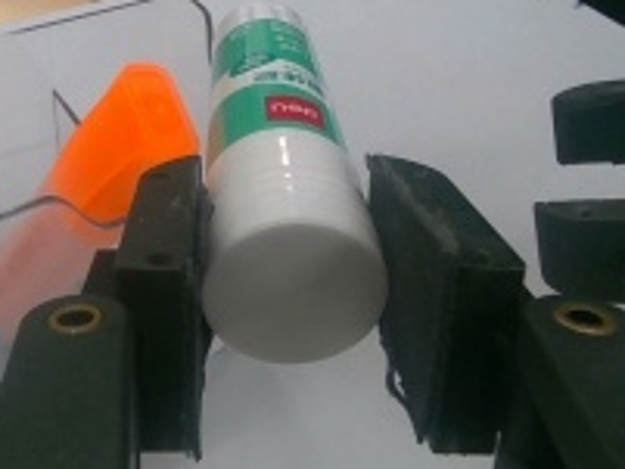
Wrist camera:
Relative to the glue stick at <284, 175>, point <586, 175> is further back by 23.9 cm.
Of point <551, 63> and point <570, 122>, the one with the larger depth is point <551, 63>.
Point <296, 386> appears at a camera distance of 22.8 cm.
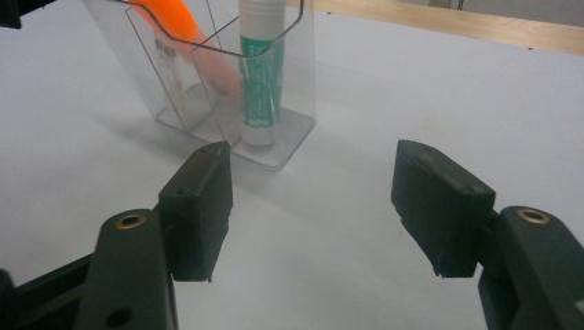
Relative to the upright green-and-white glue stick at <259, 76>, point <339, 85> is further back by 11.3 cm.
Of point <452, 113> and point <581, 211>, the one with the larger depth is point <452, 113>.
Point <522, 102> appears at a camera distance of 22.9 cm.
